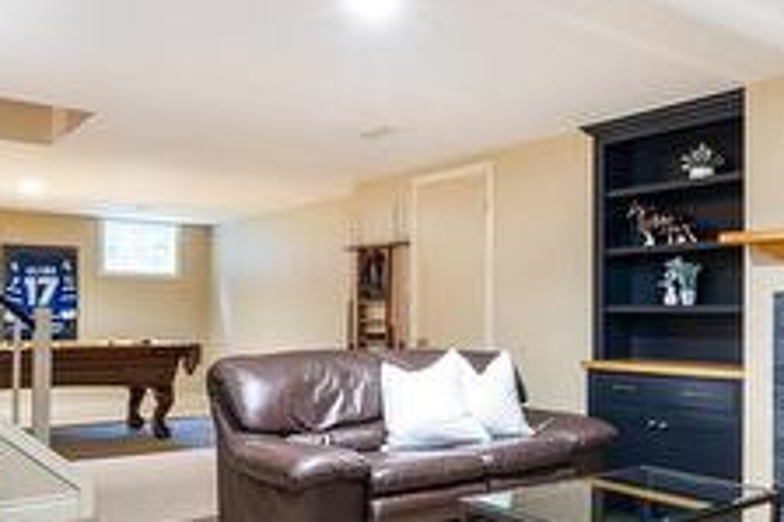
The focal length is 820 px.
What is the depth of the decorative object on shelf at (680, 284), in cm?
459.8
